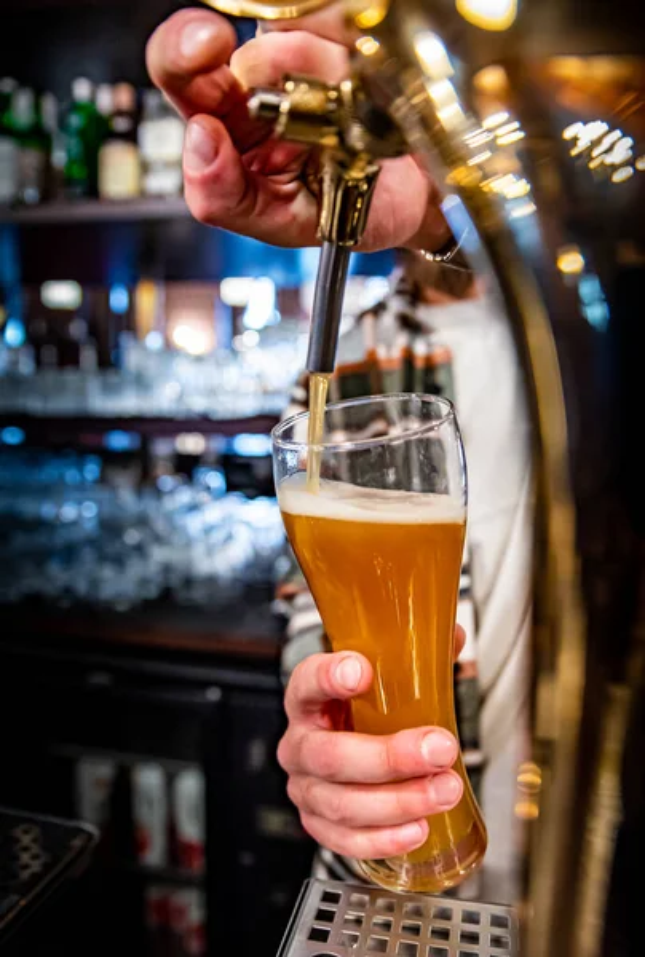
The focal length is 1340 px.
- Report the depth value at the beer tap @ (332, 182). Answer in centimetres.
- 63.1 centimetres.
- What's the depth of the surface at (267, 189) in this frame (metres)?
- 0.808 metres.
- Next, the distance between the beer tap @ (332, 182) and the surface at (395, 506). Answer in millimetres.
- 235 millimetres.
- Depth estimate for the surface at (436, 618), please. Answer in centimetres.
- 84.5 centimetres.
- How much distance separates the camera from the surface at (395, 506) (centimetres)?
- 80.2 centimetres.
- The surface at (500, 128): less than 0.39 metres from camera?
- No.
